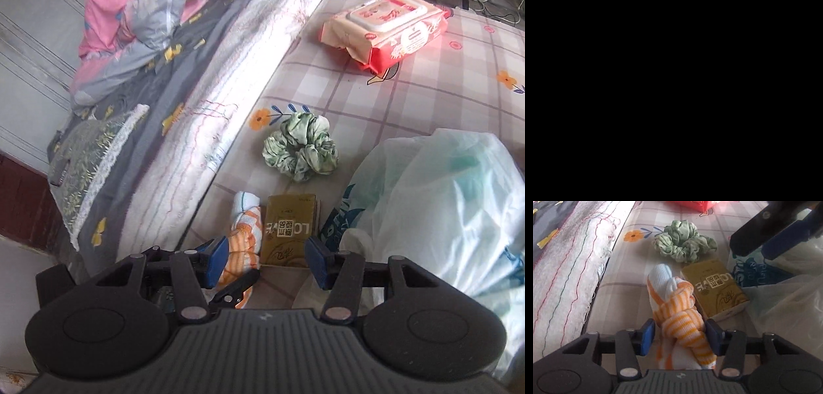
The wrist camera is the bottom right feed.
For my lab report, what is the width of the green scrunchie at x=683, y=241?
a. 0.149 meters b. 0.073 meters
b. 0.073 meters
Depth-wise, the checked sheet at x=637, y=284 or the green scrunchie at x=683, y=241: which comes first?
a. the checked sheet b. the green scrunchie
a. the checked sheet
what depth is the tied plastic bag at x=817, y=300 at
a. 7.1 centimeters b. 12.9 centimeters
b. 12.9 centimeters
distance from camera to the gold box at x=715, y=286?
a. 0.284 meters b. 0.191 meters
b. 0.191 meters
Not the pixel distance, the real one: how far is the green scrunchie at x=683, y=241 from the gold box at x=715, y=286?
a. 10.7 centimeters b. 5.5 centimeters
a. 10.7 centimeters
